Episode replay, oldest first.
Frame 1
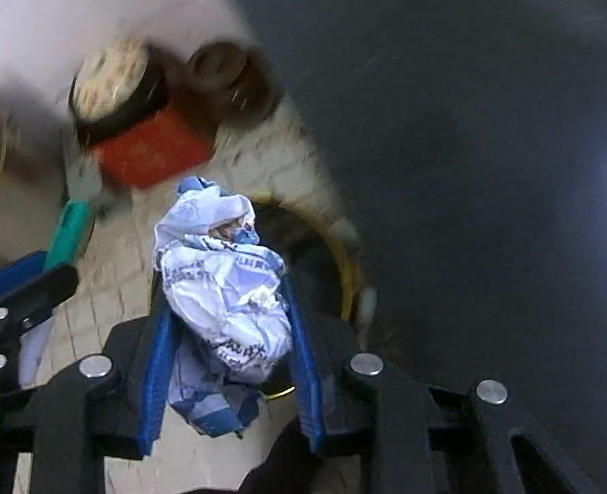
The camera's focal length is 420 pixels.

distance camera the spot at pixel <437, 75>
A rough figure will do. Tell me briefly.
Close to 8 inches.
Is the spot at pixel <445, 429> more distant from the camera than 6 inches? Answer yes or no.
No.
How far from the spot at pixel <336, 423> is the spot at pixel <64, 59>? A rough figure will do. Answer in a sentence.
It comes to 44 inches.
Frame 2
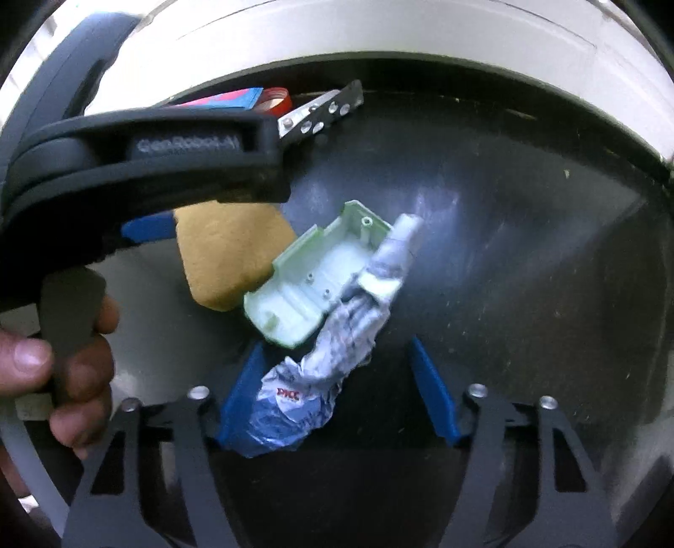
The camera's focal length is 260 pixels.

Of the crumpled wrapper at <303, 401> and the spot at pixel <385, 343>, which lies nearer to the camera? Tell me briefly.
Closer: the crumpled wrapper at <303, 401>
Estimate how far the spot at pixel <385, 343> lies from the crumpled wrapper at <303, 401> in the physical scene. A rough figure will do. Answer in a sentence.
It comes to 2 inches.
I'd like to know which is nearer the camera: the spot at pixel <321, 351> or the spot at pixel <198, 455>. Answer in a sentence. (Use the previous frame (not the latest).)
The spot at pixel <321, 351> sits closer.
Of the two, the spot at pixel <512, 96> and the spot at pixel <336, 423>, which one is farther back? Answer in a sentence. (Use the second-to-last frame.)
The spot at pixel <512, 96> is deeper.
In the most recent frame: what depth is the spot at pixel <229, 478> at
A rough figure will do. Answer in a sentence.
Its depth is about 4 inches.
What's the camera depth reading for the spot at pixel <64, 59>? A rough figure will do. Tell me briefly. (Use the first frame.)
Maybe 34 inches.
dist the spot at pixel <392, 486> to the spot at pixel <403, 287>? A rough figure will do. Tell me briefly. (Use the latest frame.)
approx 4 inches
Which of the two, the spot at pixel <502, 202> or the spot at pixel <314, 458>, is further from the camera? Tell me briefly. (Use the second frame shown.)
the spot at pixel <502, 202>
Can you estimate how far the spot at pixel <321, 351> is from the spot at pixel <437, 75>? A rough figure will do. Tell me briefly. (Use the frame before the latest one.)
Around 7 inches.
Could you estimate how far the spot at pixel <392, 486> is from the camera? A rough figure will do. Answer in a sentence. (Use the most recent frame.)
Its depth is about 4 inches.
